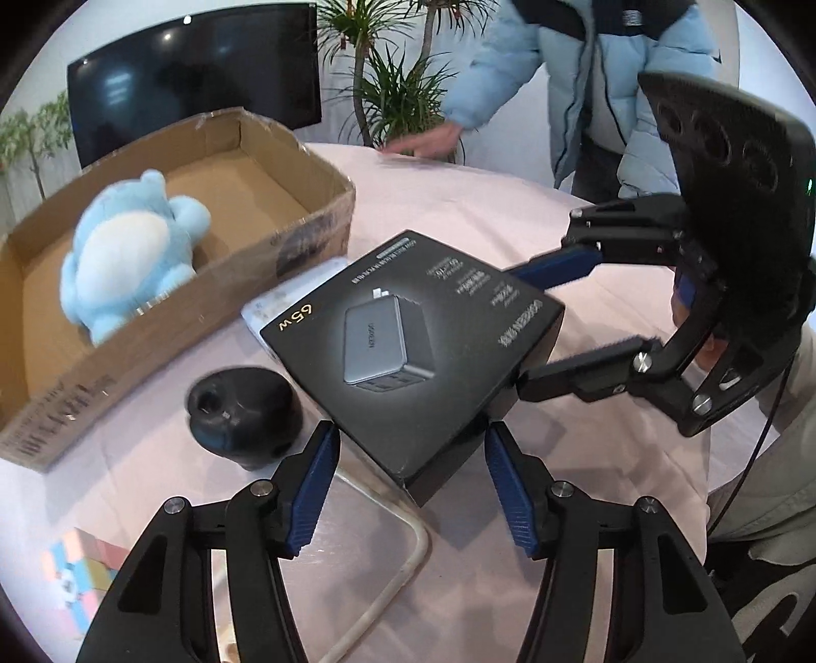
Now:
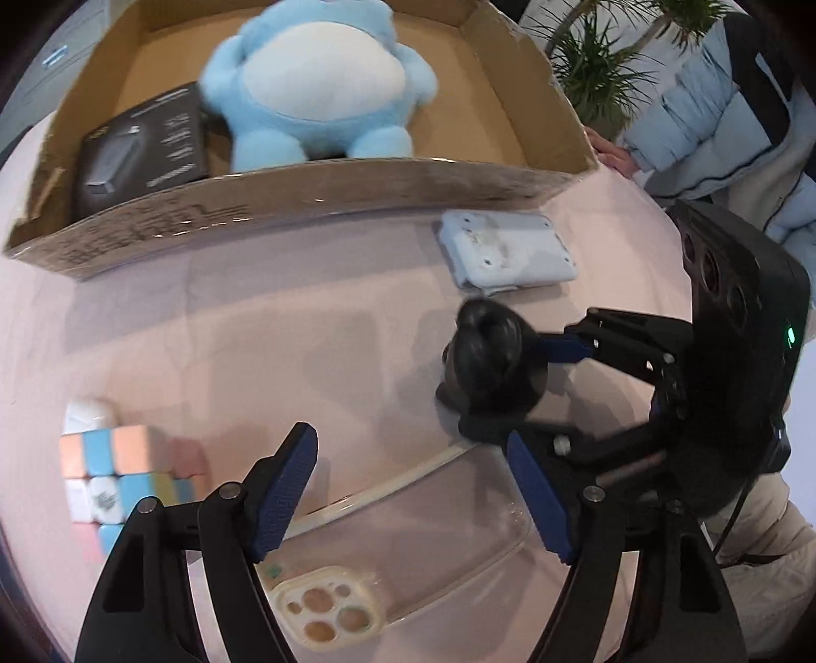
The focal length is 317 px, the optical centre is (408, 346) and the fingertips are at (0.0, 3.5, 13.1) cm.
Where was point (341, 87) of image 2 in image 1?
[127, 262]
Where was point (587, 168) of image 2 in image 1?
[343, 193]
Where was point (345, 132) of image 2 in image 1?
[145, 294]
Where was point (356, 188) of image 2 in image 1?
[163, 330]
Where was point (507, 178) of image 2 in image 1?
[266, 252]
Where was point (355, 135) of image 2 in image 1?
[152, 292]
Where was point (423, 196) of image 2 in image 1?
[221, 307]
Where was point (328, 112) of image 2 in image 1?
[128, 286]
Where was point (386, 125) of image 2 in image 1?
[167, 272]
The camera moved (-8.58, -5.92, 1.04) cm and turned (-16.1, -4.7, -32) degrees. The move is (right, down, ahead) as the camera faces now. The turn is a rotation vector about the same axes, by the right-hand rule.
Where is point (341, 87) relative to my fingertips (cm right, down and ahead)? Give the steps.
Match in image 1: (127, 262)
Lens distortion: too large to triangulate
Estimated depth: about 12.5 cm
Right of the camera: about -3.6 cm
Down from the camera: about -13.9 cm
From the fingertips = (right, down, depth) - fingertips = (-3.6, -13.9, 12.5) - (0.0, 3.5, 13.1) = (-3.6, -17.4, -0.6) cm
Between the fingers? no
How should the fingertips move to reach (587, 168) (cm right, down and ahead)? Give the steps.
Match in image 1: (343, 193)
Lens distortion: too large to triangulate
Estimated depth: about 20.4 cm
Right of the camera: about 15.1 cm
Down from the camera: about -15.0 cm
From the fingertips = (right, down, depth) - fingertips = (15.1, -15.0, 20.4) - (0.0, 3.5, 13.1) = (15.1, -18.5, 7.3) cm
Between the fingers? no
